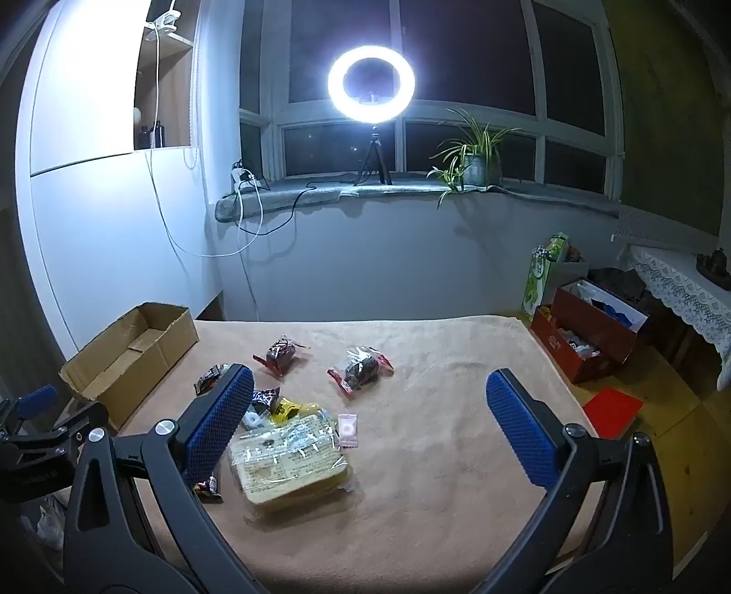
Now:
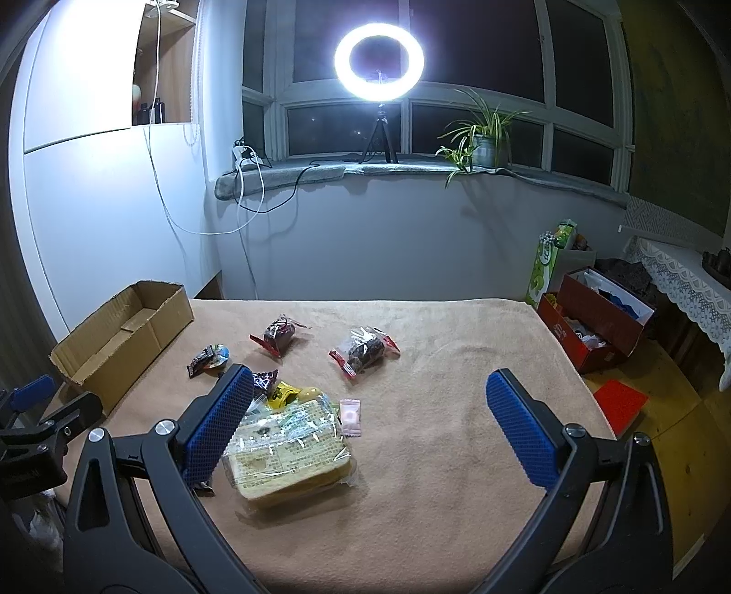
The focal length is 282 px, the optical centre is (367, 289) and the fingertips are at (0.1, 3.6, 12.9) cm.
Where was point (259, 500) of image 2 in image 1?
[265, 505]
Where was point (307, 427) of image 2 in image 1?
[307, 439]
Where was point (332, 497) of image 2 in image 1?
[331, 502]
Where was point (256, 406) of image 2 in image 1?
[260, 421]
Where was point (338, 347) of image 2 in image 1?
[336, 365]
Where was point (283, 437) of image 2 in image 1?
[286, 447]
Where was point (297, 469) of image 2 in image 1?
[299, 476]
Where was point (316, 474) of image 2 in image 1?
[316, 480]
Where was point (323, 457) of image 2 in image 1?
[322, 465]
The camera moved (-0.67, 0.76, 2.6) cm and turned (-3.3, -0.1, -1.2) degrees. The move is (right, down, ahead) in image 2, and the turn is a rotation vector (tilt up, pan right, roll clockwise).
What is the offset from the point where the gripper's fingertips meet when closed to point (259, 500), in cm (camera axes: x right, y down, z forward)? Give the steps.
Match in image 1: (265, 505)
Lens distortion: too large to triangulate
Depth: about 16.2 cm
Right of the camera: about -8.5 cm
Down from the camera: about 16.5 cm
From the fingertips = (right, down, depth) - fingertips = (-8.5, 16.5, 16.2) - (0.1, 3.6, 12.9) = (-8.6, 12.9, 3.3) cm
If I closed now, would that point be between the fingertips? no
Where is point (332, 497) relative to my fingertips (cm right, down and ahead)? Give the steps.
Match in image 1: (331, 502)
Lens distortion: too large to triangulate
Depth: about 19.2 cm
Right of the camera: about -3.1 cm
Down from the camera: about 17.9 cm
From the fingertips = (right, down, depth) - fingertips = (-3.1, 17.9, 19.2) - (0.1, 3.6, 12.9) = (-3.2, 14.3, 6.3) cm
If I closed now, would that point be between the fingertips? no
